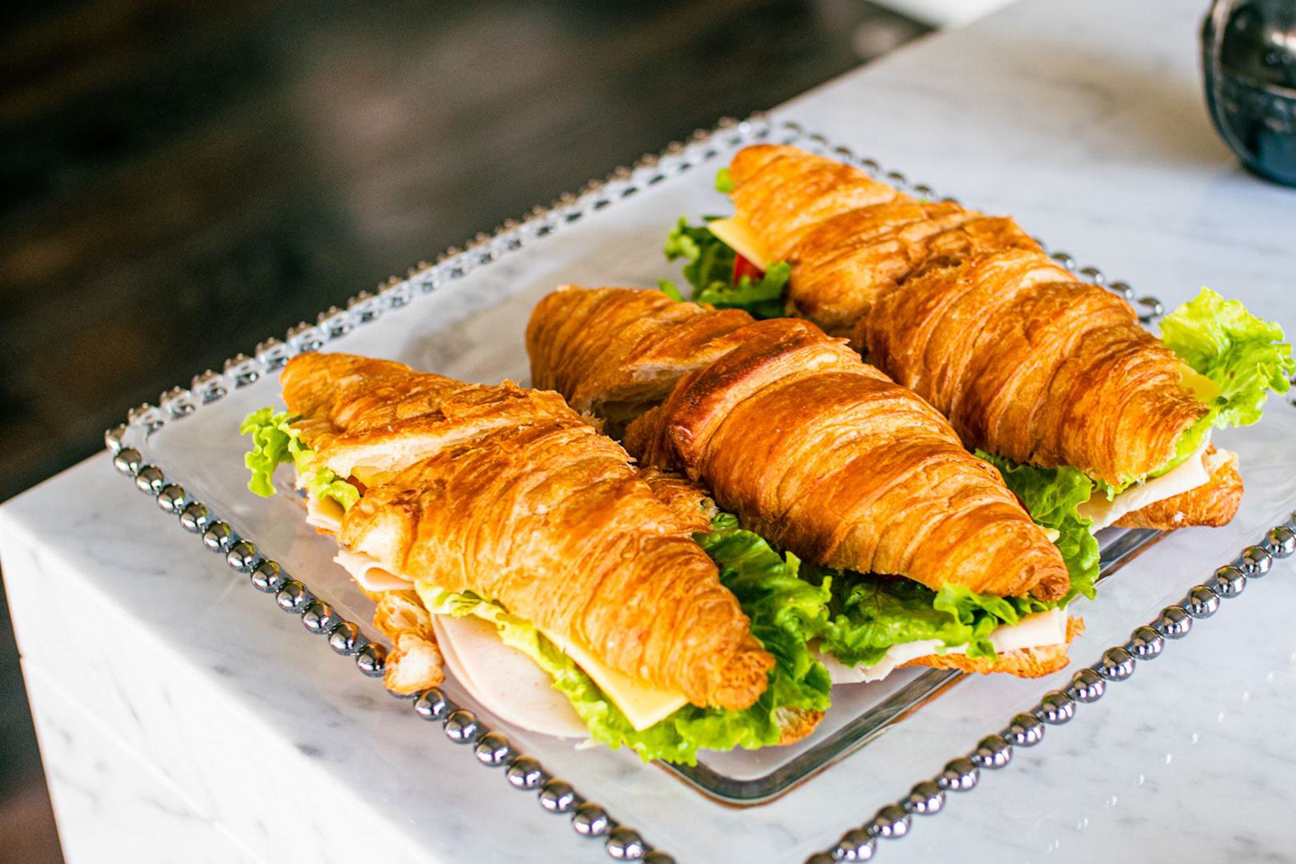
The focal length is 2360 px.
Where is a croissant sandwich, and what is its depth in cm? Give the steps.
Pixel: (994, 334)
Edges: (686, 218), (1234, 454)
Apparent size = sqrt((1234 - 686)**2 + (454 - 218)**2) = 597 px
Actual size ~ 17.5 cm
Depth = focal length * actual size / apparent size = 2360 * 17.5 / 597 = 69.2 cm
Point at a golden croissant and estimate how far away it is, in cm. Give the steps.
Pixel: (796, 438)
Edges: (538, 305), (1068, 582)
Apparent size = sqrt((1068 - 538)**2 + (582 - 305)**2) = 598 px
Actual size ~ 16.3 cm
Depth = focal length * actual size / apparent size = 2360 * 16.3 / 598 = 64.3 cm
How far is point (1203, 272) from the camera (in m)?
0.84
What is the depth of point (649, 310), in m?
0.71
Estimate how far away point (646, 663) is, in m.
0.59
